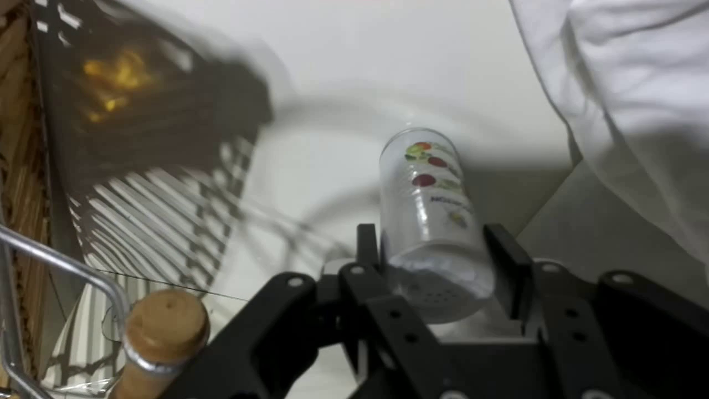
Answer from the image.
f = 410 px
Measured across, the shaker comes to 37 millimeters.
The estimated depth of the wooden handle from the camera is 107 millimeters.
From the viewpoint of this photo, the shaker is 162 millimeters away.
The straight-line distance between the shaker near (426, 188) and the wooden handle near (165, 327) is 103 millimeters.
